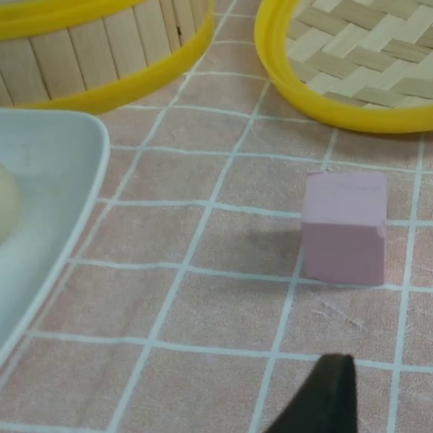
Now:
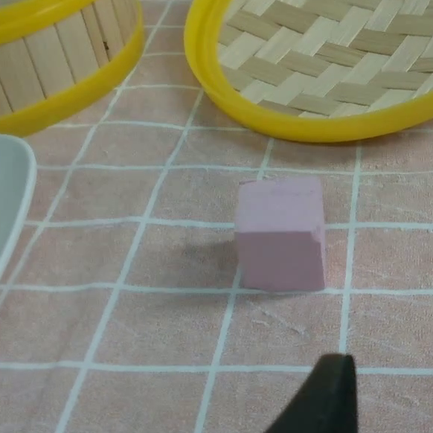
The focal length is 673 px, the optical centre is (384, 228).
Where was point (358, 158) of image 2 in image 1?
[420, 156]
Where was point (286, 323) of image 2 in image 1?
[345, 315]
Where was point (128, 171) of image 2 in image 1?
[195, 155]
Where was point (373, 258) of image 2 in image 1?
[432, 257]
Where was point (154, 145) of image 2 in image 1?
[220, 131]
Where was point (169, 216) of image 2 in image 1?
[234, 202]
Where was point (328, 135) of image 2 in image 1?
[392, 131]
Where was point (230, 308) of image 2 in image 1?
[290, 296]
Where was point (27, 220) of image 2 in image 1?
[99, 197]
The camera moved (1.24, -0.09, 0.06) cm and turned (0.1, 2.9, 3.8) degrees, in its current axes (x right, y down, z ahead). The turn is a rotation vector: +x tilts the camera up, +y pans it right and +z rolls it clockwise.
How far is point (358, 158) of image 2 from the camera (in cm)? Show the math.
Same point in image 1: (420, 156)
Lens distortion: small
With the camera's turn undone = (420, 156) rotated by (-0.1, -2.9, -3.8) degrees = (381, 156)
Disparity in x = 381 - 358 = 23 px
Pixels from centre = 381 - 384 = -3 px
Depth = (focal length * move right - pixels from centre * move ahead) / disparity = (673 * 1.24 - (-3) * 0.06) / 23 = (834.52 - (-0.18)) / 23 = 834.7 / 23 = 36.3 cm
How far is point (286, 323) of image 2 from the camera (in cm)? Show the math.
Same point in image 1: (345, 315)
Lens distortion: small
With the camera's turn undone = (345, 315) rotated by (-0.1, -2.9, -3.8) degrees = (317, 320)
Disparity in x = 317 - 286 = 31 px
Pixels from centre = 317 - 384 = -67 px
Depth = (focal length * move right - pixels from centre * move ahead) / disparity = (673 * 1.24 - (-67) * 0.06) / 31 = (834.52 - (-4.02)) / 31 = 838.54 / 31 = 27.0 cm
